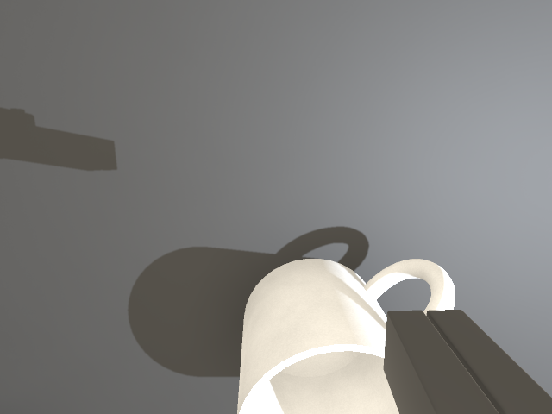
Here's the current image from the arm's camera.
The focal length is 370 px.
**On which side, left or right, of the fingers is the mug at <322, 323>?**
left

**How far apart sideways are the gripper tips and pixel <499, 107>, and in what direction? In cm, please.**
9.5 cm right

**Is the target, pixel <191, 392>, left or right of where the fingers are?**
left

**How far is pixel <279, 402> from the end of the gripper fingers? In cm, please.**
about 16.2 cm

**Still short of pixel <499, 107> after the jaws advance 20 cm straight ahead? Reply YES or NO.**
NO

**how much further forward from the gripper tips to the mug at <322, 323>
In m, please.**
about 0.073 m

